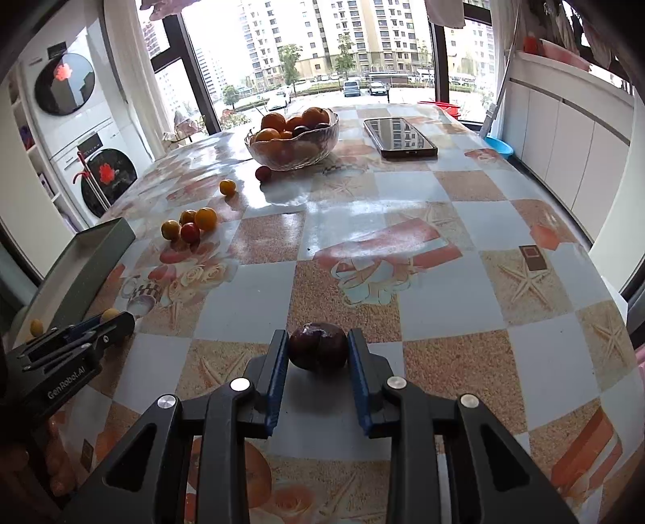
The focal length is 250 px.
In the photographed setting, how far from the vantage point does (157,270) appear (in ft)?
0.69

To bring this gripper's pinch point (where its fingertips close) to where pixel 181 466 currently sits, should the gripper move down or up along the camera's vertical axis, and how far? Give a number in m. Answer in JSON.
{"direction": "down", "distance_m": 0.018}

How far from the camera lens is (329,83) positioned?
264.8 cm

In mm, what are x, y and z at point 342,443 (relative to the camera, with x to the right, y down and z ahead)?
(12, 77, 95)

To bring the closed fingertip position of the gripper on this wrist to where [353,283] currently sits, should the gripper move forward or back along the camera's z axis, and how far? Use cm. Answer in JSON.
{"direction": "forward", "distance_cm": 2.6}

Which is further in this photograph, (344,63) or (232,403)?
(344,63)

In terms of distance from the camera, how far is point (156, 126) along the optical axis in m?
1.29

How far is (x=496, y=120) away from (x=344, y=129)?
1.71 meters

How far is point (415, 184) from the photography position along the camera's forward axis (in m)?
0.22

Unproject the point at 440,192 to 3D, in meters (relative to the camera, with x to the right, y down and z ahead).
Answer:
(0.117, -0.078, 0.203)

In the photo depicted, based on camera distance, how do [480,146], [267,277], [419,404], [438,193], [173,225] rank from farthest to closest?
[480,146], [173,225], [438,193], [267,277], [419,404]

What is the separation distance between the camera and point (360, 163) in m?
0.27

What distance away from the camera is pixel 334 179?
247 mm

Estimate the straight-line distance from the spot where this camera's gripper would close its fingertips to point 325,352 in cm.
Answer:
2.5

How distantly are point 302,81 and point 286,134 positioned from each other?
11.126ft

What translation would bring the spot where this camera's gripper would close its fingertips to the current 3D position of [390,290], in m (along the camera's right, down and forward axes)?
(0.044, -0.028, 0.017)

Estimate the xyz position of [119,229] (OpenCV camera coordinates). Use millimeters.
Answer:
(-253, -59, 242)

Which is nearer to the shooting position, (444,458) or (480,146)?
(444,458)

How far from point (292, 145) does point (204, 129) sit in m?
1.79

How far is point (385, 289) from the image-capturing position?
147mm

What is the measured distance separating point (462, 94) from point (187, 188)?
2.20 metres

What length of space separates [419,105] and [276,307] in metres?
0.57

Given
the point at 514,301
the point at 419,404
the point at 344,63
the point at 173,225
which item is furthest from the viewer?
the point at 344,63

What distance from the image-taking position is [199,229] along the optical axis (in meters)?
0.22

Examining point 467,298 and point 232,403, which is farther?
point 467,298

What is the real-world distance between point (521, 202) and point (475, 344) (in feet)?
0.56

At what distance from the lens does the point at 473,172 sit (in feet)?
0.72
